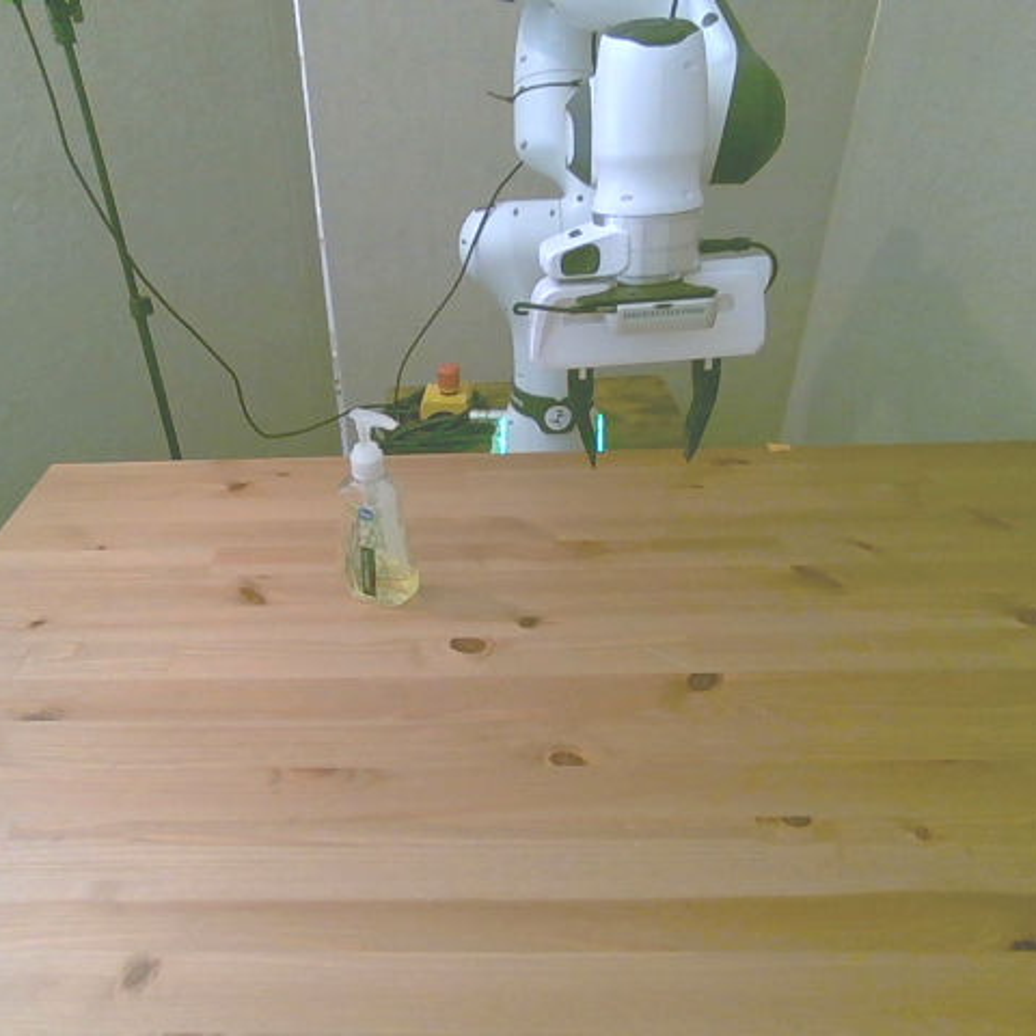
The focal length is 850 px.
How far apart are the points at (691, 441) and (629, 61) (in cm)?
31.3
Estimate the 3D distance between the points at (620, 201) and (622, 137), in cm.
4.6
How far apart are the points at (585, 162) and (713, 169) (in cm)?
11.5
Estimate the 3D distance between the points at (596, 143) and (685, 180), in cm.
7.3
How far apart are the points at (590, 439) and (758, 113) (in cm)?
29.1
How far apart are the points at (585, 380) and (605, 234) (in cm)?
12.5
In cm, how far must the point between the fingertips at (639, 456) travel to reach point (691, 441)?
4.7
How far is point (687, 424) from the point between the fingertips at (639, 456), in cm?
5.0
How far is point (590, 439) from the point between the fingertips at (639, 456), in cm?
5.4
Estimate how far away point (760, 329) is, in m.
0.703
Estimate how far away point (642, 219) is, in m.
0.643
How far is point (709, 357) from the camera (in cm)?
72.3
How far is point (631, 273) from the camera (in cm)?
66.3
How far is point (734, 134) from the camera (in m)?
0.689
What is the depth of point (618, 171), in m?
0.639
